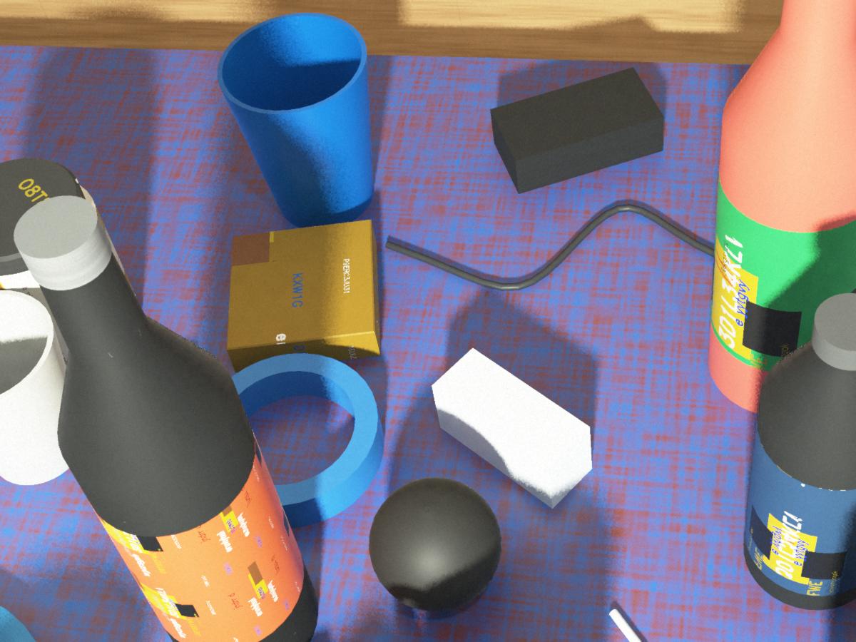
Give the depth of the spot at <38, 132> relative to the camera. (in mm) Number only.
978

Give the depth of the spot at <324, 3> relative to the camera. (in mm) Number only.
1052

Give the depth of the spot at <327, 105> relative to the camera. (in mm) Number only.
791

Give the depth of the bottle at <164, 449> relative to the camera. (in mm) Number only.
543

Give the depth of the block at <513, 427> relative to the camera. (in mm) Number only.
723

Give the depth of the spot at <20, 327> relative to the camera. (in mm) Number only.
772

